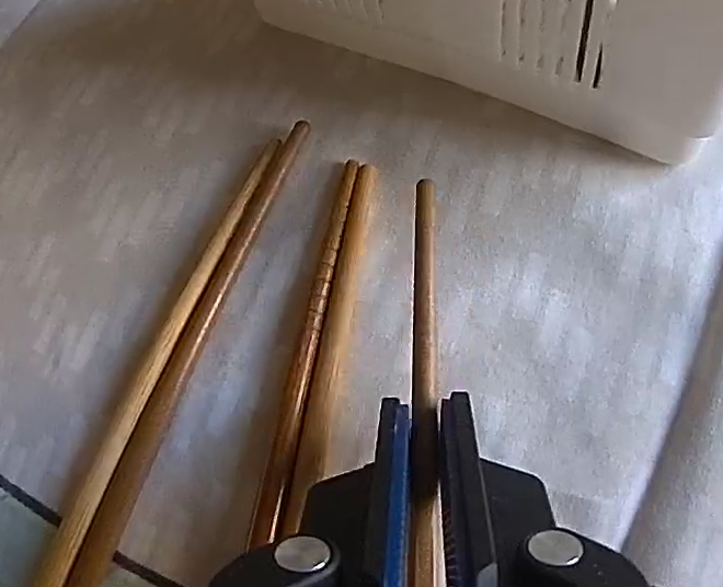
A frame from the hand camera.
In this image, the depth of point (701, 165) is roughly fifteen centimetres.
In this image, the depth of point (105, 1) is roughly twenty-one centimetres.
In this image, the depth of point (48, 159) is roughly eighteen centimetres.
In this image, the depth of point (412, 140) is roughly sixteen centimetres.
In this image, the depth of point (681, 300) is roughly fourteen centimetres.
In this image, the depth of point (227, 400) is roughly fifteen centimetres.
